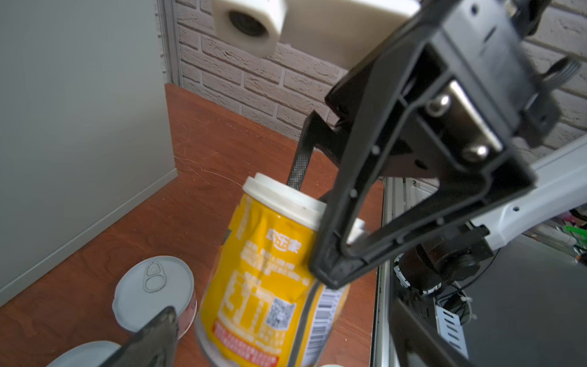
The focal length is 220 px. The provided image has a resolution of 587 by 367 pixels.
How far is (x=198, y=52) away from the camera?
64.2cm

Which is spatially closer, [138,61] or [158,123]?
[138,61]

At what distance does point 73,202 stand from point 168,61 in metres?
0.566

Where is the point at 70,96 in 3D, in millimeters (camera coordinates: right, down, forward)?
(-226, -83, 213)

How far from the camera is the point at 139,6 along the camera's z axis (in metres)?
0.242

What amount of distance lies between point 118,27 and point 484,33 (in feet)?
1.035

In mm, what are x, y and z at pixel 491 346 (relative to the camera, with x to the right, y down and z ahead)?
(306, 235, 338)

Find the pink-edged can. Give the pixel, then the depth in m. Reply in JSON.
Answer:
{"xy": [152, 290], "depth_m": 0.221}

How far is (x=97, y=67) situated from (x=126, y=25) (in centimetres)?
5.3

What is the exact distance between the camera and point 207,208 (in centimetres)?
38.4

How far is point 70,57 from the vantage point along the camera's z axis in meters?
0.202

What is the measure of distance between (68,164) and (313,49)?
29.0 centimetres

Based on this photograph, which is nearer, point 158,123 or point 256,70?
point 158,123

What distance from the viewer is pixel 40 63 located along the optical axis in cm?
18.5

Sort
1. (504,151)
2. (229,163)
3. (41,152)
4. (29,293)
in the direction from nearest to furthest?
(504,151) → (41,152) → (29,293) → (229,163)

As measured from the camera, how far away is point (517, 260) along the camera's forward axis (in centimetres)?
50.0

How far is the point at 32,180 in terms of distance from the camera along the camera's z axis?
0.686 feet

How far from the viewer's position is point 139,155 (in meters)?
0.316
